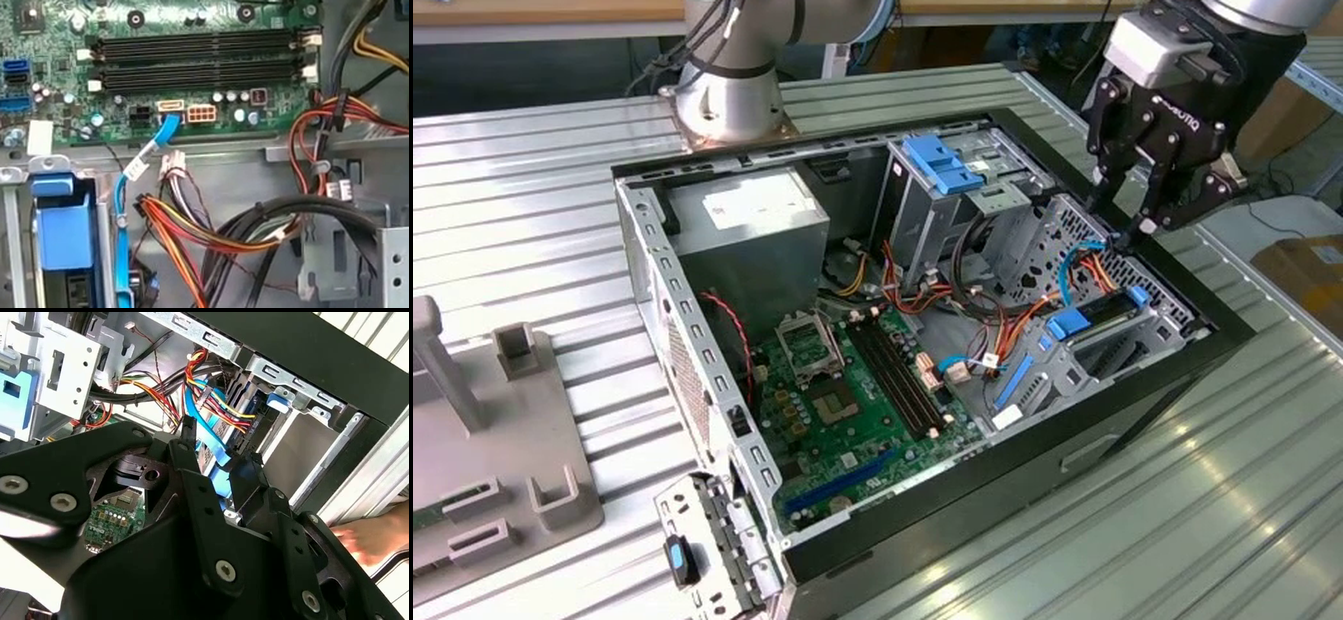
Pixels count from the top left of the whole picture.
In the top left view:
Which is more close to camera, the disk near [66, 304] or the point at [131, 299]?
disk near [66, 304]
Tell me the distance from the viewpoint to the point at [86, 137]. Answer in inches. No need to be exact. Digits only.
14
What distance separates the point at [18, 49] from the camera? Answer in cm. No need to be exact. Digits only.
34
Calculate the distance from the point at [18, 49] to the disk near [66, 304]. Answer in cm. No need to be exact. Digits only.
20
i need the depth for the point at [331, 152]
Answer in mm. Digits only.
348
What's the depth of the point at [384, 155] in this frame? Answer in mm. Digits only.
290
